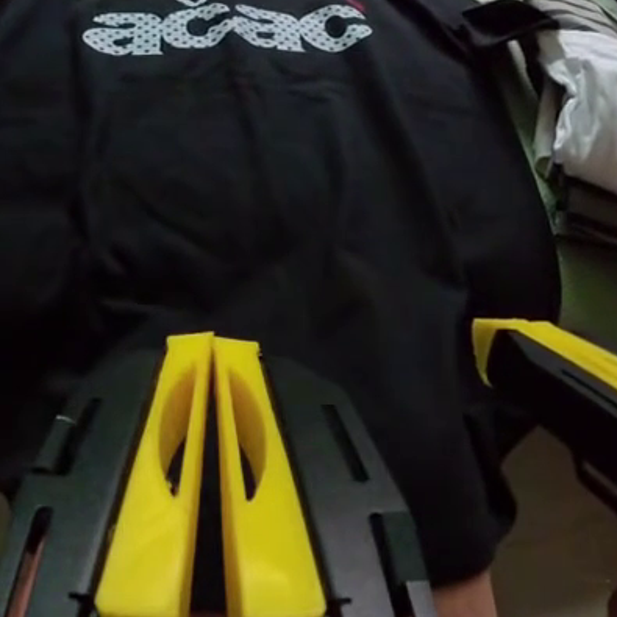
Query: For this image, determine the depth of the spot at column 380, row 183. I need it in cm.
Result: 37.7 centimetres.
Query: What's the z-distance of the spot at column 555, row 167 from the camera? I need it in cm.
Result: Roughly 41.2 centimetres.
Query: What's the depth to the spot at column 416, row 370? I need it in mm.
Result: 305 millimetres or so.
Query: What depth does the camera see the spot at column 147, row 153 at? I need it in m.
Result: Looks like 0.349 metres.
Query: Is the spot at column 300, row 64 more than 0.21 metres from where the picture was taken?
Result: Yes.
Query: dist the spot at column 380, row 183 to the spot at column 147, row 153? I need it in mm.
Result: I'd say 199 millimetres.
